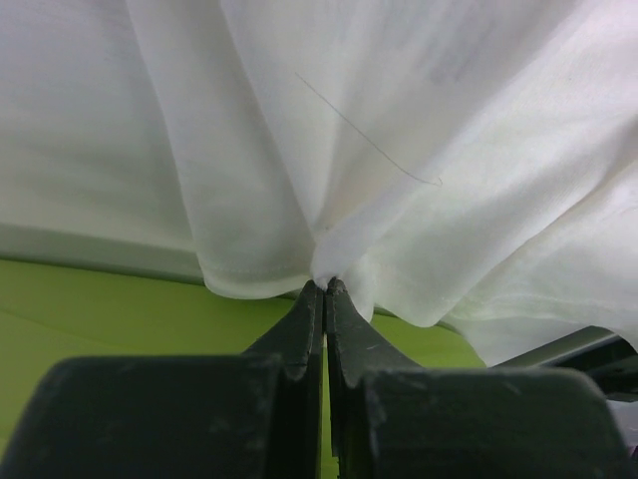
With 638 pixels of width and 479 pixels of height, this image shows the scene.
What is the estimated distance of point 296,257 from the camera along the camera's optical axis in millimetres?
171

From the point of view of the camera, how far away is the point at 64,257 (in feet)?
0.55

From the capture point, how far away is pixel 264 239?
16.0 centimetres

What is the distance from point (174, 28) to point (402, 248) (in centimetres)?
11.2

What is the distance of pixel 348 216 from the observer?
13.8 cm

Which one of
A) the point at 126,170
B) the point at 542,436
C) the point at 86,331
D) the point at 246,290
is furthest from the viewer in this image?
the point at 246,290

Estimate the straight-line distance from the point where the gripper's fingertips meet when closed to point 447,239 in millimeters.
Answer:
52

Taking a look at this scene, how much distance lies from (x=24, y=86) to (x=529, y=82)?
0.435 feet

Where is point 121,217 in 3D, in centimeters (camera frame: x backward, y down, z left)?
(-14.3, -0.9, 7.5)

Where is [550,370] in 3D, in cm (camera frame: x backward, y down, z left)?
(-3.3, 1.1, -1.9)

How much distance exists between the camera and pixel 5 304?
0.492ft

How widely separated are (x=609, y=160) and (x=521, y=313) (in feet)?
0.27

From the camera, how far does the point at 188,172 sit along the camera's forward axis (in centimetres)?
12.7

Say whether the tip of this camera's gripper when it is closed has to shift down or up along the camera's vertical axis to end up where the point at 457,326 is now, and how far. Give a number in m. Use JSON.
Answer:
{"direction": "down", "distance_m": 0.028}

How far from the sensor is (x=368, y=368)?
0.236ft

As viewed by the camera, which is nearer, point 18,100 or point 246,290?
point 18,100

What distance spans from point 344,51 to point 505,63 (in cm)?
4.1

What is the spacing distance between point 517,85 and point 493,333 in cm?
15.9

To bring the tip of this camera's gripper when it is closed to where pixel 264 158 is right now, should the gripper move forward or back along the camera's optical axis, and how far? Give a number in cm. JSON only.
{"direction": "back", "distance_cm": 2.2}

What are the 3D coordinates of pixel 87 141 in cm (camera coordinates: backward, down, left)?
(-11.4, -2.9, 7.0)

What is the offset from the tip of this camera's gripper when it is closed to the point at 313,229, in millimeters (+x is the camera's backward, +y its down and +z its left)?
(0, -23, 5)

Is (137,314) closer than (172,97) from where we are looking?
No

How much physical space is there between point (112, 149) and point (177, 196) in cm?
2.5

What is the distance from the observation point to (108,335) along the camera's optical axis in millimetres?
149

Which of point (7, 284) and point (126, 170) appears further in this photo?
point (7, 284)

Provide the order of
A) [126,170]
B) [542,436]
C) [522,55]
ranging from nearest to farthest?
[542,436], [522,55], [126,170]

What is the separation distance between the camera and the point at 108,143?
11.4 centimetres
